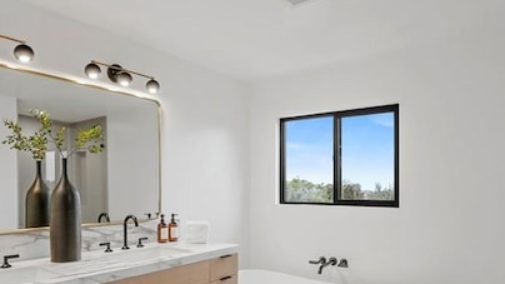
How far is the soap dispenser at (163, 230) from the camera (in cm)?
302.9
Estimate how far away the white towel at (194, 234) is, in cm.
297.7
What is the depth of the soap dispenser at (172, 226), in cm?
309.2
